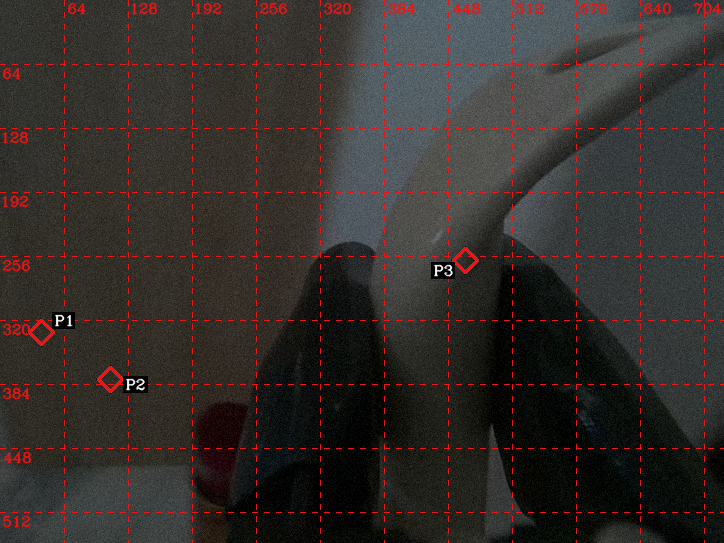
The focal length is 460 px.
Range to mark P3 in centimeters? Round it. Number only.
6

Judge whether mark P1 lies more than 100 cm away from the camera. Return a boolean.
false

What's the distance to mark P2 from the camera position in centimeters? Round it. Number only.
75

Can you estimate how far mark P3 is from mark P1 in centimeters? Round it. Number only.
83

